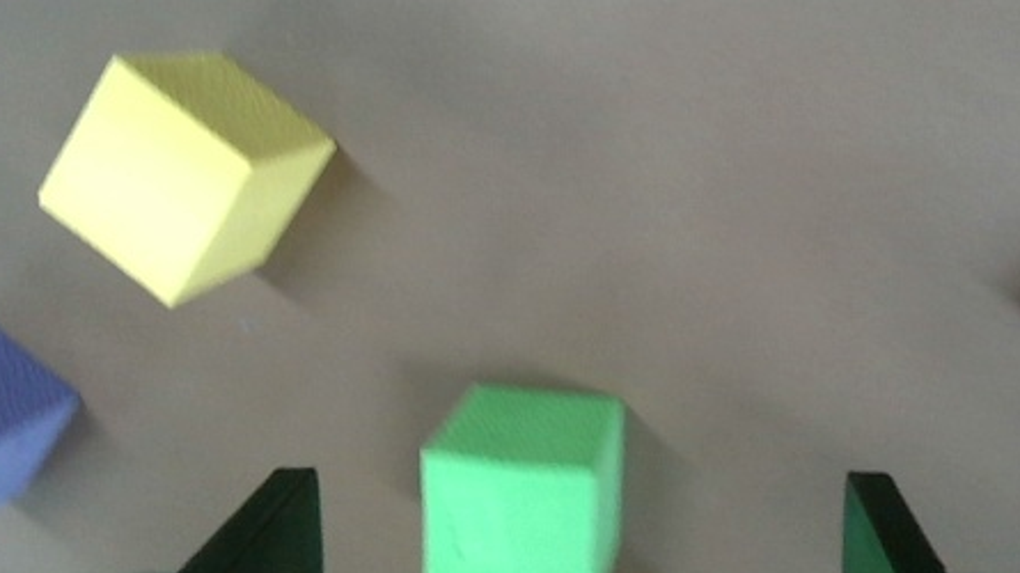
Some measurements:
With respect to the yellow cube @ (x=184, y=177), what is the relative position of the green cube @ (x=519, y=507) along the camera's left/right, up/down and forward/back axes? Right 11.2 centimetres, down 11.2 centimetres and forward 0.3 centimetres
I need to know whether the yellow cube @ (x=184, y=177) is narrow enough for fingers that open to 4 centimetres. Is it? No
